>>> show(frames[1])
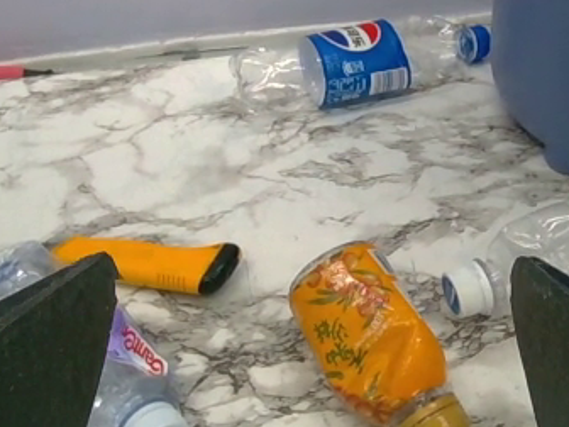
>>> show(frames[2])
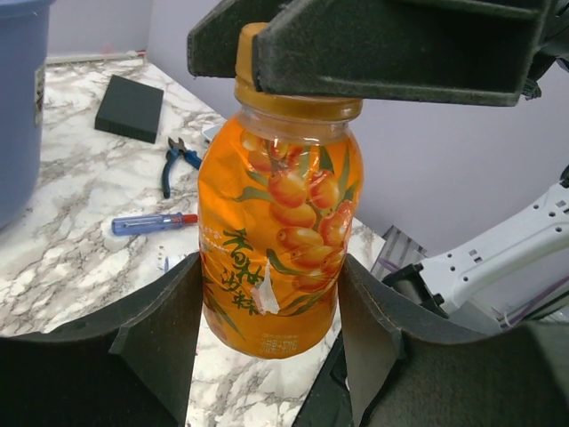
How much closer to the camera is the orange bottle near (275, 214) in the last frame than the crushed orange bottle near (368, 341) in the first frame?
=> 250 mm.
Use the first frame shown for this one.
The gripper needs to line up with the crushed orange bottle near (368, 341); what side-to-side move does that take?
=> Right: 20 mm.
